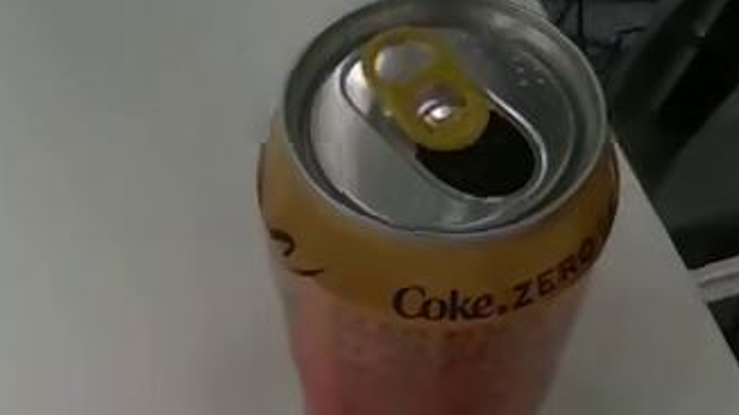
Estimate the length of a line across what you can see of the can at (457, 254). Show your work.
Physical span ~ 6.2 cm
Endpoints: (259, 174), (578, 303)
Apparent span = sqrt((578 - 259)**2 + (303 - 174)**2) = 344 px
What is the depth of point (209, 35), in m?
0.34
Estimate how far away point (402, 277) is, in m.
0.14
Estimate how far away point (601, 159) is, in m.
0.15
